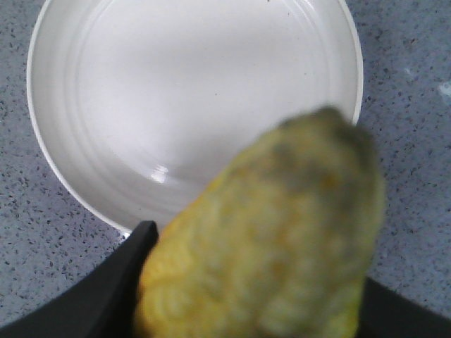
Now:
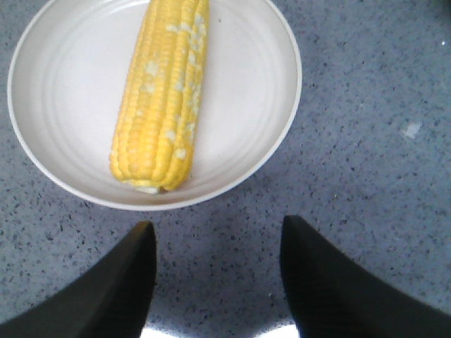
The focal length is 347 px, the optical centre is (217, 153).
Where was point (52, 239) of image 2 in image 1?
hidden
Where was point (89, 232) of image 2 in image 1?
hidden
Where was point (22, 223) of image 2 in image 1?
[68, 256]
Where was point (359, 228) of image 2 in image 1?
[400, 263]
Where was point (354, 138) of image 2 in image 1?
[409, 167]
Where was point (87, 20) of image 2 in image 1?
[103, 19]
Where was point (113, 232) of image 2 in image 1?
hidden
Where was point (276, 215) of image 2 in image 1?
hidden
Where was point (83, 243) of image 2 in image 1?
hidden
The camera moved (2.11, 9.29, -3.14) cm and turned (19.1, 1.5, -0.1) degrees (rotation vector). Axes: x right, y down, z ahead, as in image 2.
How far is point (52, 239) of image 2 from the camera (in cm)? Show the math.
Match in image 1: hidden, so can't triangulate
Depth by eye ≈ 21.9 cm
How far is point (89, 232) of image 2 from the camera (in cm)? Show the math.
Match in image 1: hidden, so can't triangulate
Depth by eye ≈ 22.0 cm
